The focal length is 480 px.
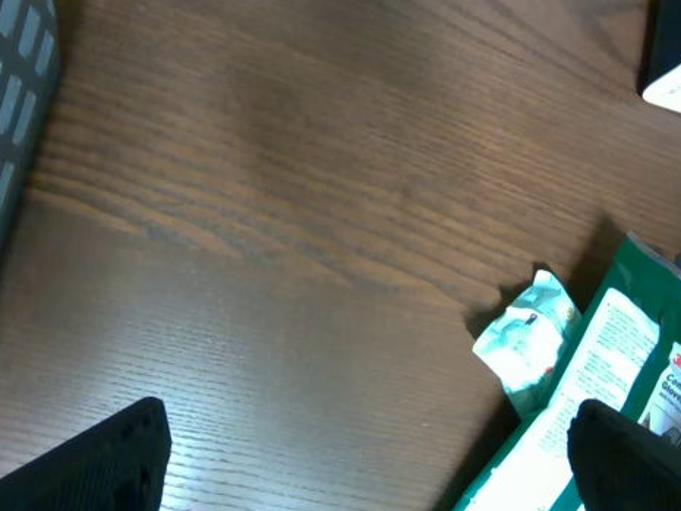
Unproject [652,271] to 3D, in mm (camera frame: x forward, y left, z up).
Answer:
(324, -221, -11)

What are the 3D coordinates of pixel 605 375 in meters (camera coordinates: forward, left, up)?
(0.308, -0.177, -0.080)

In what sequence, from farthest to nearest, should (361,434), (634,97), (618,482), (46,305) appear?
1. (634,97)
2. (361,434)
3. (46,305)
4. (618,482)

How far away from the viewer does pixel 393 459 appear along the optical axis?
1.068ft

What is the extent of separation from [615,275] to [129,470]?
0.32 meters

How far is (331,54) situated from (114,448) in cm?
29.4

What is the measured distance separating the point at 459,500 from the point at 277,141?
268 millimetres

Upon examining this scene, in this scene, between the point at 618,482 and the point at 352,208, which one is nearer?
the point at 618,482

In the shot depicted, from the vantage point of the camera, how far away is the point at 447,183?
33.5 centimetres

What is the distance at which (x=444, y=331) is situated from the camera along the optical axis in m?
0.33

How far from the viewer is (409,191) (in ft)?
1.08

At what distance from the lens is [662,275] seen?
0.33m

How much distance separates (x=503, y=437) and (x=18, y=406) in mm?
315

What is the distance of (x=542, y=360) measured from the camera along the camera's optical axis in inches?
12.30

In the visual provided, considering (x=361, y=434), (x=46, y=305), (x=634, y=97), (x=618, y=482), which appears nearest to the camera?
(x=618, y=482)

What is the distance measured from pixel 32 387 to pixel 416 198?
0.27m

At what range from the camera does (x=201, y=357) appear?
0.30 metres

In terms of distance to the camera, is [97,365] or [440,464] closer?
[97,365]

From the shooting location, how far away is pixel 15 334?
0.28 meters

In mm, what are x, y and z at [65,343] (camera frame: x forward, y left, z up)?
(288, 163, -52)

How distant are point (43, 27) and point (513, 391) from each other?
1.135 ft

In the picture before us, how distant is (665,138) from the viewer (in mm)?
372

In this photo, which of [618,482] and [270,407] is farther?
[270,407]
